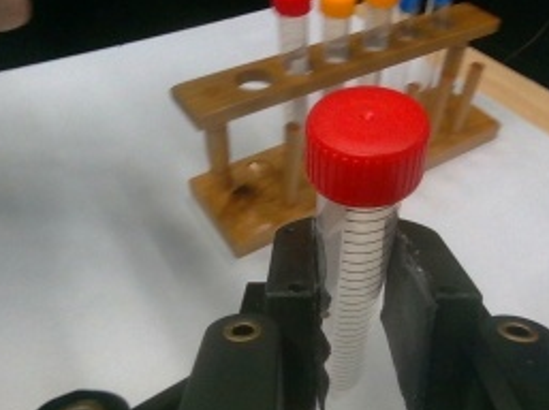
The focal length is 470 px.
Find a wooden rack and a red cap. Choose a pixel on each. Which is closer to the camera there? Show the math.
Wooden rack: at (255, 195), depth ≈ 30.1 cm
Red cap: at (366, 124), depth ≈ 6.5 cm
Compare the depths: 6.5 < 30.1
Answer: red cap
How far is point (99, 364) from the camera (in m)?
0.236
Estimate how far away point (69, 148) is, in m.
0.349
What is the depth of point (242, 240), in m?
0.278
